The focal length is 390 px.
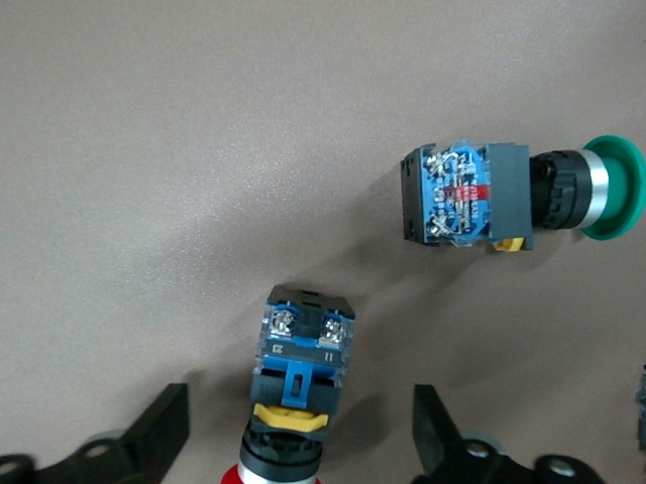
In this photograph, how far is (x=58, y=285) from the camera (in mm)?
151

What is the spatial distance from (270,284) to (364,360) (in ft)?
0.165

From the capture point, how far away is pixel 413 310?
163 mm

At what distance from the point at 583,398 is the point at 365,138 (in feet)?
0.484

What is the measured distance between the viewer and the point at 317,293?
154 millimetres

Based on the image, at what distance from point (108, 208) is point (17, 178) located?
3.5 centimetres

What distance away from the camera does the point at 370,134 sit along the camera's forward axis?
15.8cm

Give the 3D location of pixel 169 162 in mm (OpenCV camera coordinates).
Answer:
(-61, -33, 152)

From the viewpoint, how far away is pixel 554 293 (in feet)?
0.549

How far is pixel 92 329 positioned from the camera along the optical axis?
153 millimetres

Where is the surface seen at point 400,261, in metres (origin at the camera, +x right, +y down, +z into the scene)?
(0.031, 0.006, 0.161)

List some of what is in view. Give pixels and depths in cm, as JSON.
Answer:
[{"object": "green button", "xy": [483, 192], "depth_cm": 13.3}, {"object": "red button", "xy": [299, 354], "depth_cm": 12.5}]

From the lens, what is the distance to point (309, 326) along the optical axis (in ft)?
0.415

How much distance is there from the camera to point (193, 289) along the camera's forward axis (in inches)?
6.12

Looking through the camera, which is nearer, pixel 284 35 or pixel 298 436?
pixel 298 436
